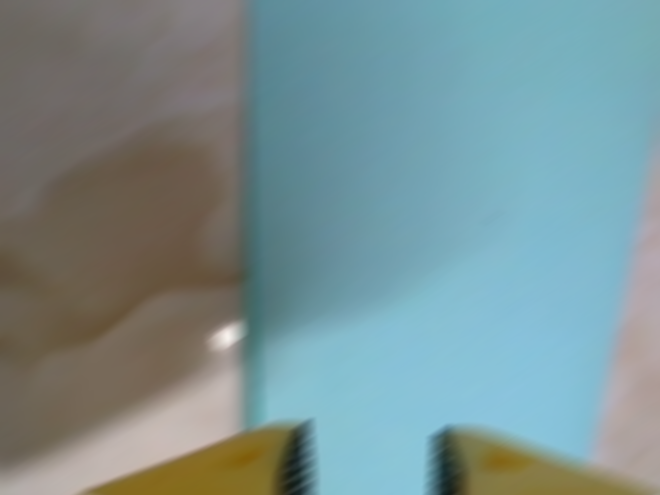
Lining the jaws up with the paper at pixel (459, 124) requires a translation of 0.02 meters right and 0.04 meters up.
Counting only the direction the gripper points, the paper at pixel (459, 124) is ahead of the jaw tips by 0.04 meters.
